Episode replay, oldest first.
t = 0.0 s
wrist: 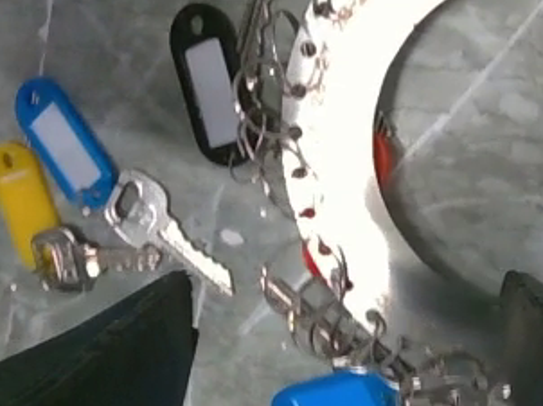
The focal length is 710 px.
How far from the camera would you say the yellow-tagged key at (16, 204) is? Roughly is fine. Its depth is about 248 mm.
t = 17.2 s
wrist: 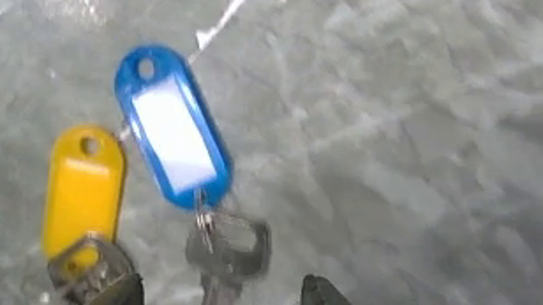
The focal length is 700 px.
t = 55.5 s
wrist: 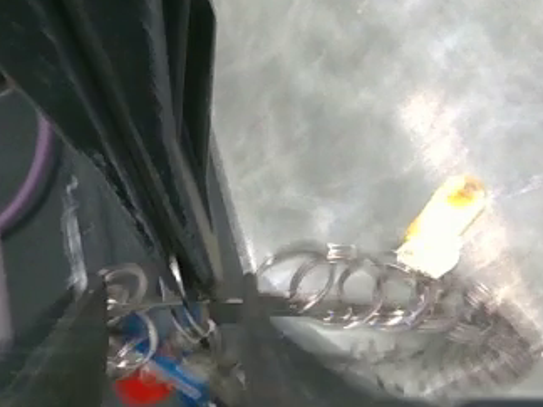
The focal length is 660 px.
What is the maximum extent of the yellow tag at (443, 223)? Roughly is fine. I make the yellow tag at (443, 223) about 59 mm.
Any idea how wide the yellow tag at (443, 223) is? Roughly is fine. Roughly 25 mm.
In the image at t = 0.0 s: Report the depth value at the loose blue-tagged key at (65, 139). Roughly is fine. The camera is 233 mm from the loose blue-tagged key at (65, 139).
